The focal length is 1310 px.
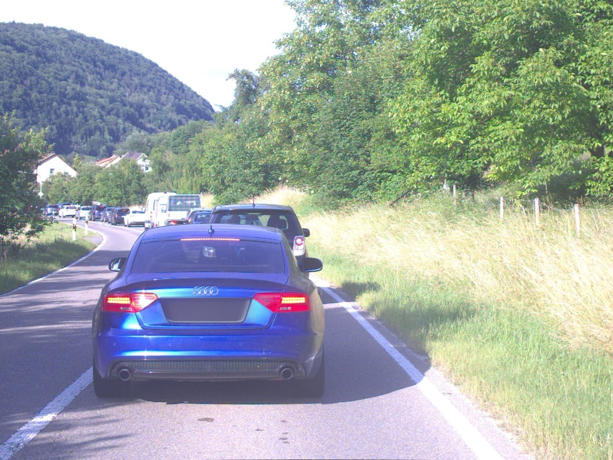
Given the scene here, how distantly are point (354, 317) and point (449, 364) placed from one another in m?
5.67

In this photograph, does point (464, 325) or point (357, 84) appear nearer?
point (464, 325)

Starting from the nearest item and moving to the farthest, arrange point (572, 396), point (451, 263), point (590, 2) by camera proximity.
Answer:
1. point (572, 396)
2. point (451, 263)
3. point (590, 2)

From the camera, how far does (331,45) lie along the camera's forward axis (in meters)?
64.9

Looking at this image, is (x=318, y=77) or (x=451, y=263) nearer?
(x=451, y=263)

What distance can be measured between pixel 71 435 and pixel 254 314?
157 cm

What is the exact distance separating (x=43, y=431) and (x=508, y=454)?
3.12 m

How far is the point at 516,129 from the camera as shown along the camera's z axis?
29.5 meters

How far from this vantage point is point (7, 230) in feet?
126

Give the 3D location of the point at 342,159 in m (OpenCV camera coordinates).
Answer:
(1.67, -3.27, 61.17)

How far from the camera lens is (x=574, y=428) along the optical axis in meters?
8.15

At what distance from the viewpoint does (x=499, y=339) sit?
14053mm

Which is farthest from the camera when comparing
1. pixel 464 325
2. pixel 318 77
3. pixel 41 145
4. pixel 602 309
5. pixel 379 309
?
pixel 318 77

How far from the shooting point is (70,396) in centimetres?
1054

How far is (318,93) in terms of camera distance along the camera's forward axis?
65494 millimetres

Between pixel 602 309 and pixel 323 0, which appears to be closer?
pixel 602 309

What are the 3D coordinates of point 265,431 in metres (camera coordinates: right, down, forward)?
(-0.28, 1.37, 9.01)

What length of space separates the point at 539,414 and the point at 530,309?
8.23 m

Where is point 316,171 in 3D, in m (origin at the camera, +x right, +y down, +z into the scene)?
(0.43, -2.56, 57.60)

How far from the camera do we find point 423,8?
32061mm

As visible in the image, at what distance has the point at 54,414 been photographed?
9.70 m

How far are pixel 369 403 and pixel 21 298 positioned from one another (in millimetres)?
12880

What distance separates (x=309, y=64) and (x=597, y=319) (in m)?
52.8
